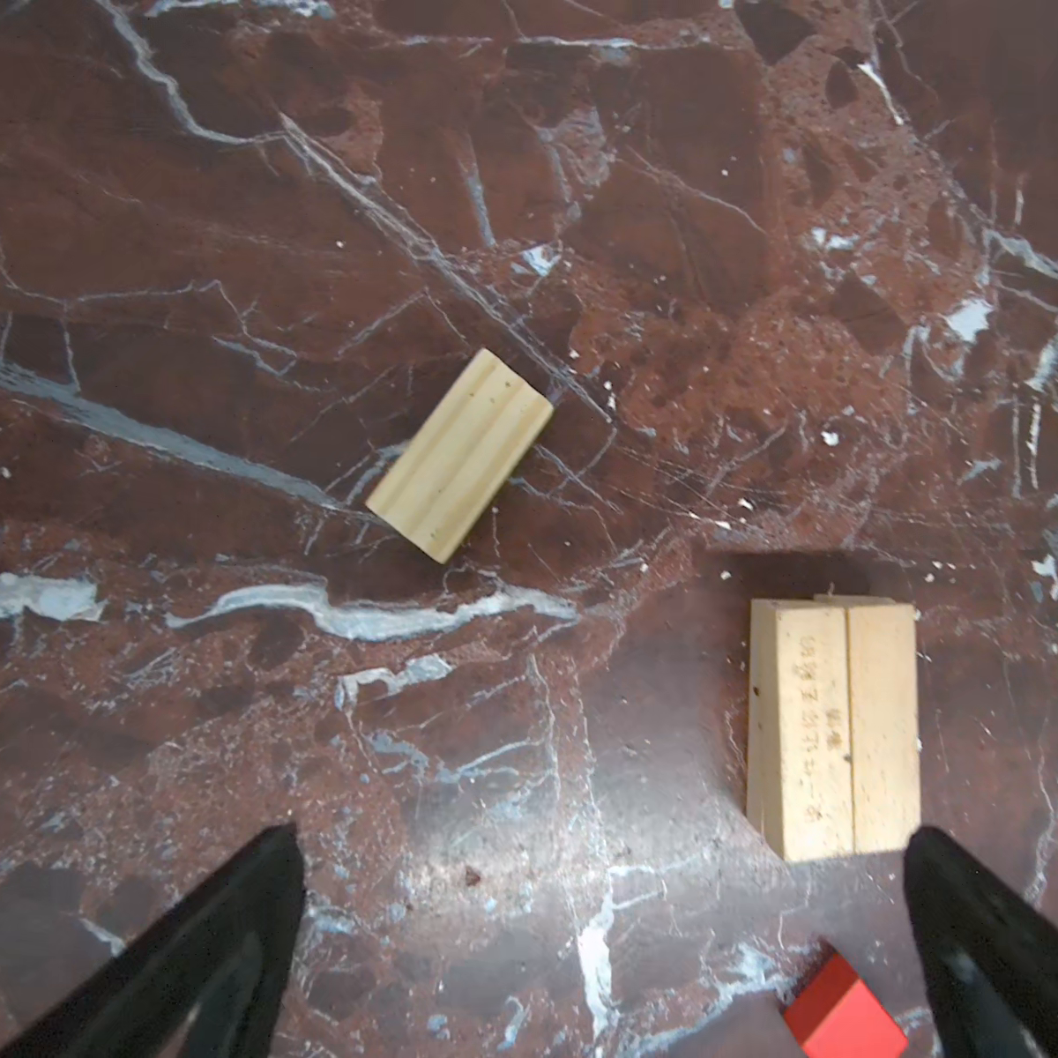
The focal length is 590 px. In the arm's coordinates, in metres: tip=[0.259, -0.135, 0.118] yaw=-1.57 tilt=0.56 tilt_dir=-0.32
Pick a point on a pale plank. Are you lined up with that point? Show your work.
Pale plank: at (460, 456)
Spot straight below the gripper: (541, 707)
Gap right in the picture: about -0.027 m
Gap up in the picture: about 0.079 m
Picture right, in the arm's axes = (cos(yaw), sin(yaw)) = (cos(-1.57), sin(-1.57)) = (0.001, -1.000)
Picture up, in the arm's axes = (-sin(yaw), cos(yaw)) = (1.000, 0.001)
Move = gap right * picture right + gap up * picture up = -0.027 * (0.001, -1.000) + 0.079 * (1.000, 0.001) = (0.079, 0.027) m
New position = tip + move = (0.259, -0.135) + (0.079, 0.027) = (0.338, -0.108) m
Distance to move = sqrt(0.079^2 + 0.027^2) = 0.083 m
Lined up (within 0.02 m)? 0.083 >= 0.02, so no
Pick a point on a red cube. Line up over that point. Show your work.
Red cube: at (844, 1011)
Spot straight below the gripper: (541, 707)
Gap right in the picture: about 0.104 m
Gap up in the picture: about -0.100 m
Picture right, in the arm's axes = (cos(yaw), sin(yaw)) = (cos(-1.57), sin(-1.57)) = (0.001, -1.000)
Picture up, in the arm's axes = (-sin(yaw), cos(yaw)) = (1.000, 0.001)
Move = gap right * picture right + gap up * picture up = 0.104 * (0.001, -1.000) + (-0.100) * (1.000, 0.001) = (-0.100, -0.104) m
New position = tip + move = (0.259, -0.135) + (-0.100, -0.104) = (0.159, -0.239) m
Distance to move = sqrt((-0.100)^2 + (-0.104)^2) = 0.144 m
Already lined up (within 0.02 m)? 0.144 >= 0.02, so no
